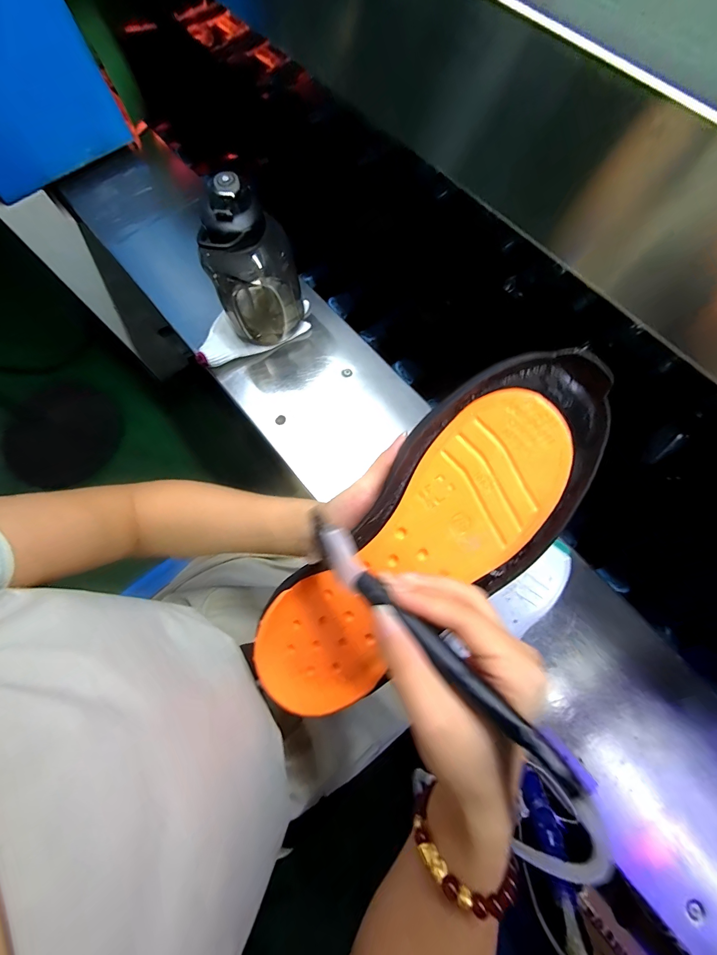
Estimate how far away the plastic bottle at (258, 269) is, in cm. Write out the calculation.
Endpoints: (210, 179), (289, 339)
True size ≈ 26.6 cm
Size in the image = sqrt((289 - 210)^2 + (339 - 179)^2) = 178 px
Focal length ≈ 360 px
Depth = focal length * true size / size in the image = 360 * 26.6 / 178 = 53.8 cm
